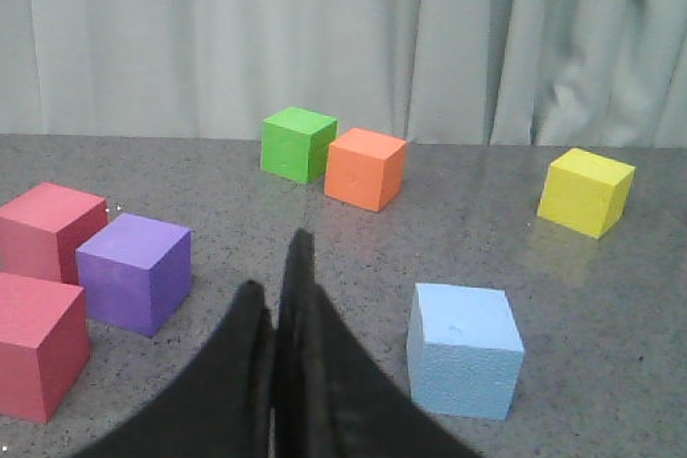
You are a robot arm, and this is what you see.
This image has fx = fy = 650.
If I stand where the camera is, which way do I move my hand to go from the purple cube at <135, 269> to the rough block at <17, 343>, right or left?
left
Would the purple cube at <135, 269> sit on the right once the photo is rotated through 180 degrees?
yes
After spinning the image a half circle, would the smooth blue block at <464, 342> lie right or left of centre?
left
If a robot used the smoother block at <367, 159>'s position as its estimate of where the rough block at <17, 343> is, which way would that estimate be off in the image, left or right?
right
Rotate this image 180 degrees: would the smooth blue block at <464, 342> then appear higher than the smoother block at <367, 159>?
yes
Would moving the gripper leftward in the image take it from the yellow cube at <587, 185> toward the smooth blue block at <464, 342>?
yes
